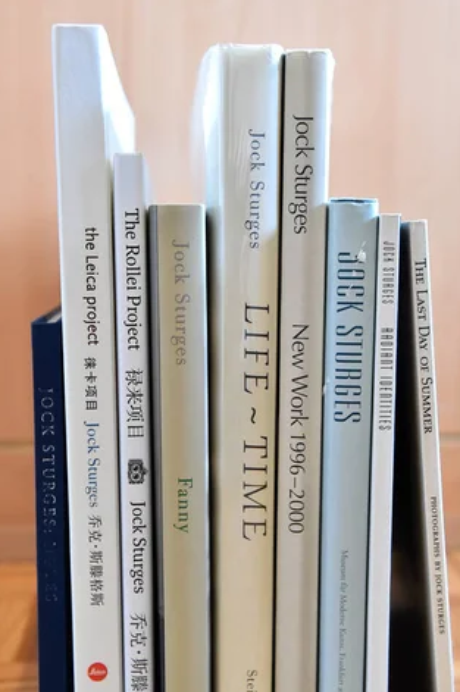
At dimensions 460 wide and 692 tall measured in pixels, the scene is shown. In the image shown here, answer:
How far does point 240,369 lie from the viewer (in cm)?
46

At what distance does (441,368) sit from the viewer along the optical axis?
84 centimetres

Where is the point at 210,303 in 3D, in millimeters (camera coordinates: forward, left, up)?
(468, 11, 24)

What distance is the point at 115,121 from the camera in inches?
20.9

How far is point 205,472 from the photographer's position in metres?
0.46

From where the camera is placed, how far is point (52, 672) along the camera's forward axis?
0.48m

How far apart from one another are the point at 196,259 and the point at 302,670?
9.5 inches

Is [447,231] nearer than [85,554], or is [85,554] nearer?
[85,554]

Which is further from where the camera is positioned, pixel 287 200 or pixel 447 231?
pixel 447 231

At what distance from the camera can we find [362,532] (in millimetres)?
462

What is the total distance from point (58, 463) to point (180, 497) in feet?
0.25

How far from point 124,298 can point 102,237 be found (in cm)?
4

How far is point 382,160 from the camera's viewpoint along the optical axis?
818 mm

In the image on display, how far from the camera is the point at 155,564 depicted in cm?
48

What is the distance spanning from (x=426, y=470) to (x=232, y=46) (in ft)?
0.84

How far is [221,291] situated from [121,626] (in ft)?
0.66

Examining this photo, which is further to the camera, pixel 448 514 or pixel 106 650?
pixel 448 514

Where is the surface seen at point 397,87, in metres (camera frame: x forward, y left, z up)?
(0.81, -0.16, 0.25)

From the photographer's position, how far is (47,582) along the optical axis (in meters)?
0.48

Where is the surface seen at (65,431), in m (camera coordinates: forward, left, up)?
(0.47, 0.09, -0.05)

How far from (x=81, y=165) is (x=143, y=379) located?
0.39 feet
